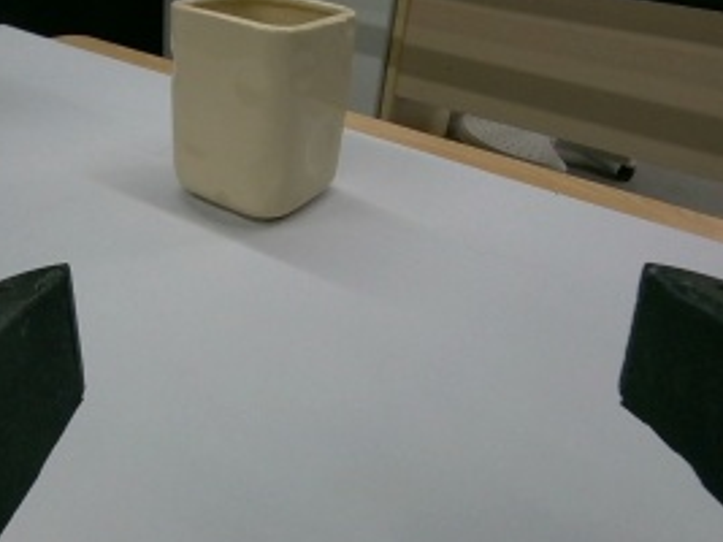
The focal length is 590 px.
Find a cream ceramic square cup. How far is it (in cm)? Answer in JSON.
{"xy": [258, 39], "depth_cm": 27.2}
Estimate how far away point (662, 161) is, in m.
1.289
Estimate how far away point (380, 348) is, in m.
0.251
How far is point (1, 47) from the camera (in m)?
0.582
